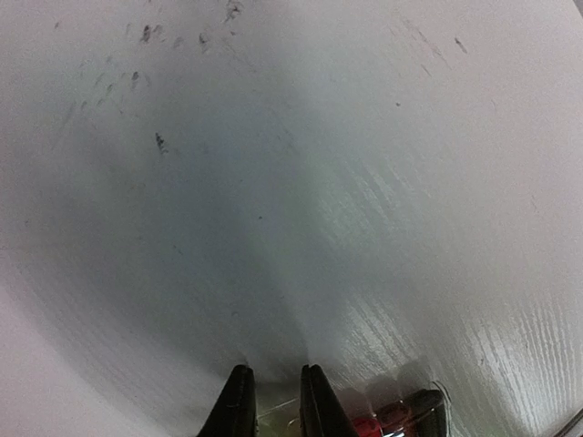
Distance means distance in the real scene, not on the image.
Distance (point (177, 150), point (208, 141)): 1 cm.
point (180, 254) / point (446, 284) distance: 8 cm.
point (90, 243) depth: 9 cm.
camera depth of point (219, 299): 9 cm.
